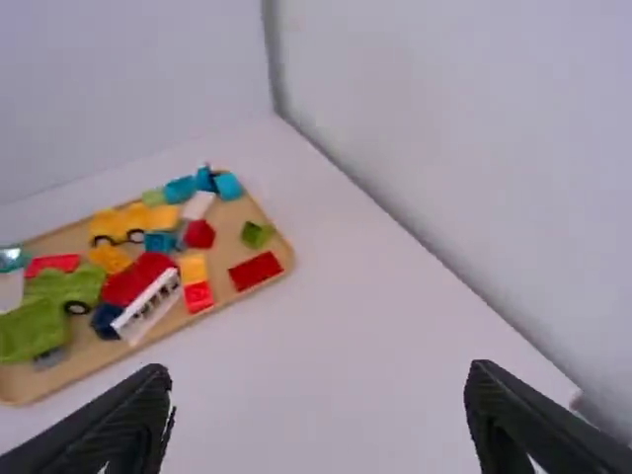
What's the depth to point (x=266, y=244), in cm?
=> 57.3 centimetres
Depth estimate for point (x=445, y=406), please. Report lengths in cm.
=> 41.4 centimetres
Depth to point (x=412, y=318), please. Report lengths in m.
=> 0.488 metres
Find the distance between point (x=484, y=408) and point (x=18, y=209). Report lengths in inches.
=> 30.9 inches
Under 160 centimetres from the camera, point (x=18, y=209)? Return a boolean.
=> true
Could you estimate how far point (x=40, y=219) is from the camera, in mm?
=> 627 millimetres
